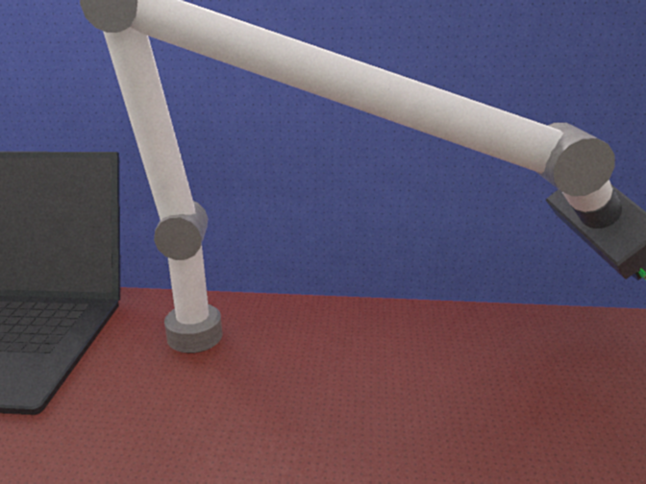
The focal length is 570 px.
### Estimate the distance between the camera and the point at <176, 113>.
The estimated depth of the point at <176, 113> from the camera is 108.2 centimetres.

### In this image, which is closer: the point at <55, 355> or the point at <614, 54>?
Checking the point at <55, 355> against the point at <614, 54>, the one with less depth is the point at <55, 355>.

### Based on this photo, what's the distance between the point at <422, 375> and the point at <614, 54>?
The actual distance between the point at <422, 375> and the point at <614, 54> is close to 69.0 centimetres.

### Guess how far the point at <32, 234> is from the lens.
From the viewpoint of this photo, the point at <32, 234> is 77.5 centimetres away.

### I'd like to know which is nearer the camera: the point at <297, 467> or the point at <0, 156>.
For the point at <297, 467> versus the point at <0, 156>, closer to the camera is the point at <297, 467>.

